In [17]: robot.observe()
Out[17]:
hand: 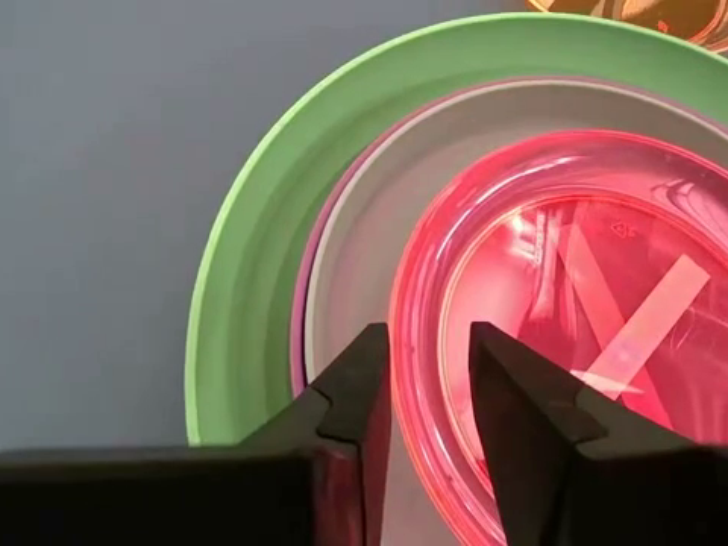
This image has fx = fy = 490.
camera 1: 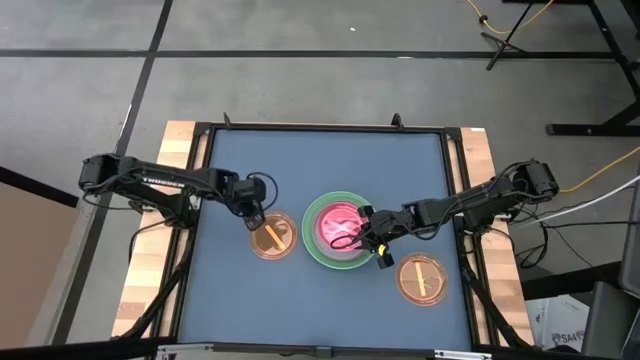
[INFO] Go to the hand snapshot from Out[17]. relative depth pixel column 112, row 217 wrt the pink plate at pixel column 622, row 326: 31mm
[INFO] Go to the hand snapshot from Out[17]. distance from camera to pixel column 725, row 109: 194mm
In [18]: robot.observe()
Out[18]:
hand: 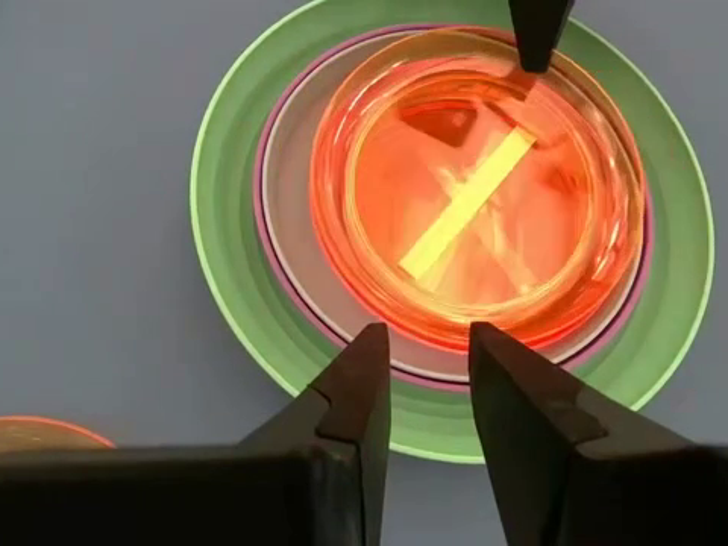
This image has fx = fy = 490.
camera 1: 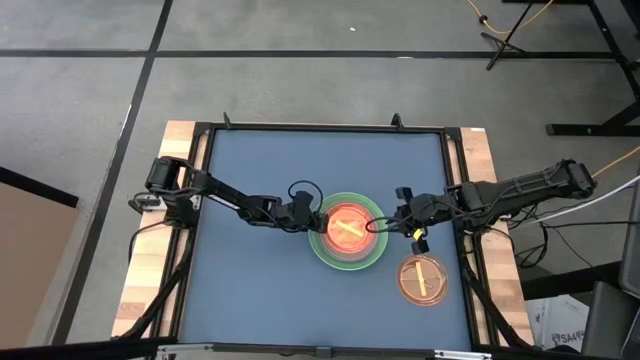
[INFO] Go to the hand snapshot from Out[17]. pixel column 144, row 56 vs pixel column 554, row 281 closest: pixel column 554, row 281
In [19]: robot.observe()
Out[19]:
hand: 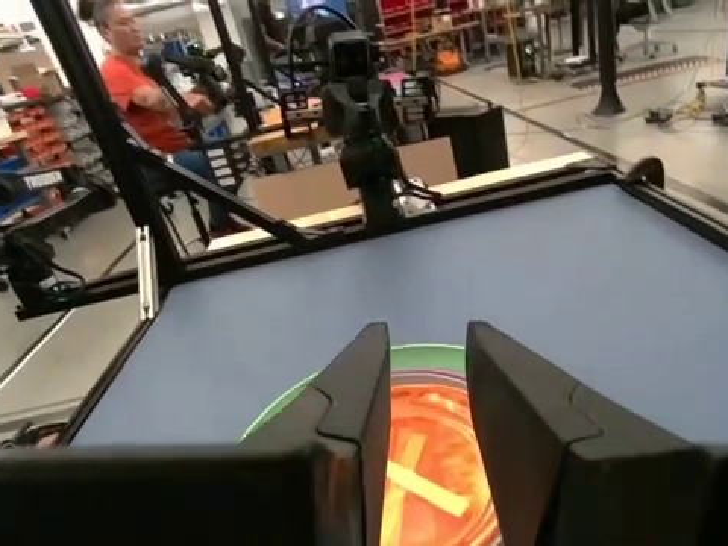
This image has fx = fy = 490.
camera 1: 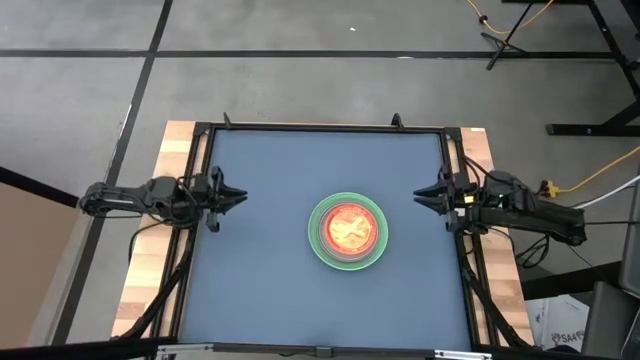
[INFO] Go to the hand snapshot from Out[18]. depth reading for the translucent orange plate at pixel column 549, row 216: 265mm
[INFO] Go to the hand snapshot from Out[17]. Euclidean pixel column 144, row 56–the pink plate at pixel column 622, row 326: 228mm
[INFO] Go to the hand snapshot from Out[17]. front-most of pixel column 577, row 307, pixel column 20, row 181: pixel column 577, row 307
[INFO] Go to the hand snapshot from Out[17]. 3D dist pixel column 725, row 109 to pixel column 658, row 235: 73mm
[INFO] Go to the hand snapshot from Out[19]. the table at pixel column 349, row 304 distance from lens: 638mm
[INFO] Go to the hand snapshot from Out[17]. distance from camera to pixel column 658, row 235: 169mm
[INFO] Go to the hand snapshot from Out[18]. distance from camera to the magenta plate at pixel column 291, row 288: 221mm
